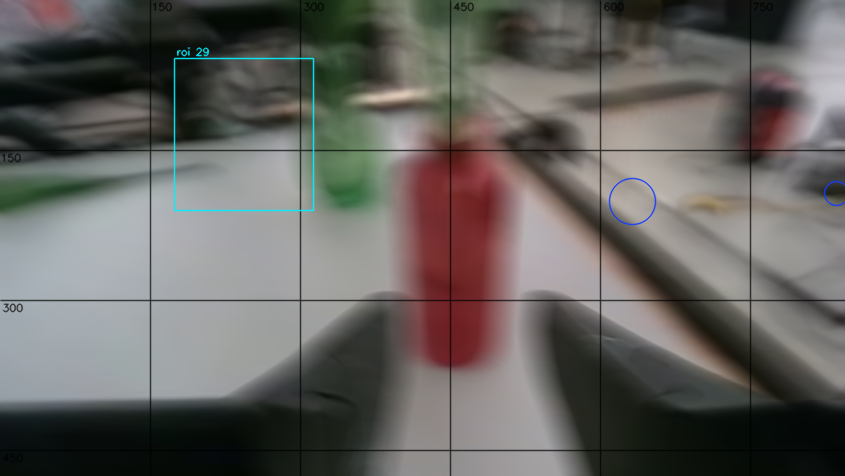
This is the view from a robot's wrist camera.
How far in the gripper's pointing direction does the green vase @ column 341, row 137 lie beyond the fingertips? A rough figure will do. 11 inches
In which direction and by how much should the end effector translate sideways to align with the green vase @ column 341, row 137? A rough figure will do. 3 inches left
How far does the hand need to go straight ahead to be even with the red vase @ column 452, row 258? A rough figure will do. 4 inches
